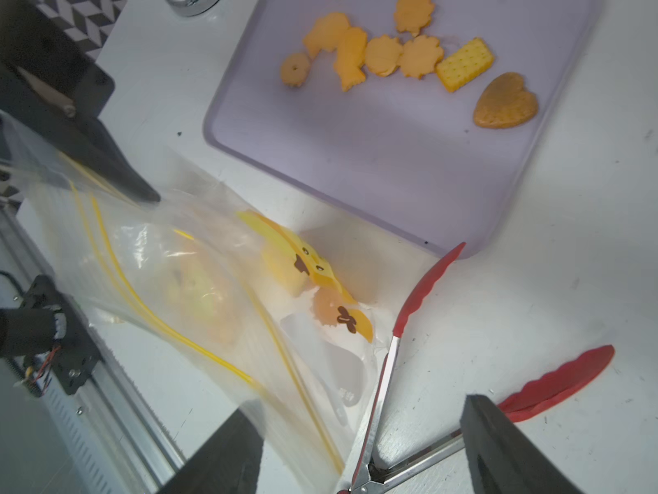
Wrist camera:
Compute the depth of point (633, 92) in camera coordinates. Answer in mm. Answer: 220 mm
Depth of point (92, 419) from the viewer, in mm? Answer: 371 mm
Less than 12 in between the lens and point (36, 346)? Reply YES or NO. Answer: NO
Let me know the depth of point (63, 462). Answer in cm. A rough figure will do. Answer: 37 cm
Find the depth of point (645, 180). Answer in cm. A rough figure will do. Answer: 21 cm
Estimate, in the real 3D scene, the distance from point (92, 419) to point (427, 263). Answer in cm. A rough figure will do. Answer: 47 cm
